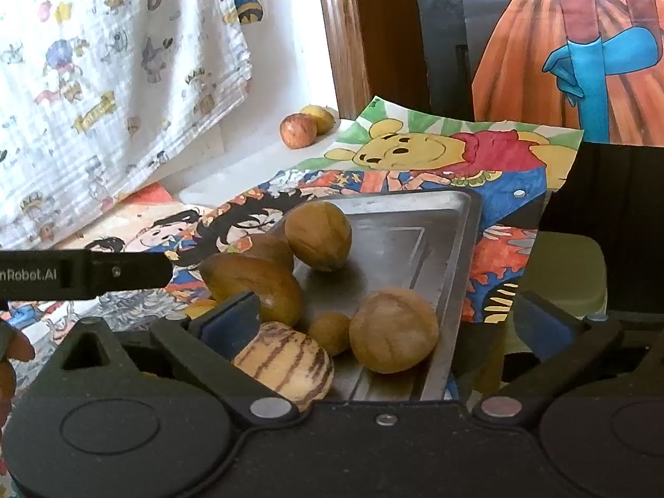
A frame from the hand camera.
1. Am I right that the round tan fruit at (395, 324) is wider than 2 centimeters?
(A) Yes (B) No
(A) Yes
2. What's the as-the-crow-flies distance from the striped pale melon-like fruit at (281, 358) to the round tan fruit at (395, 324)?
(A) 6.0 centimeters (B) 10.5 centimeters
(A) 6.0 centimeters
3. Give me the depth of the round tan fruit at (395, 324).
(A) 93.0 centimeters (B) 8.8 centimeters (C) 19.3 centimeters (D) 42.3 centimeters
(C) 19.3 centimeters
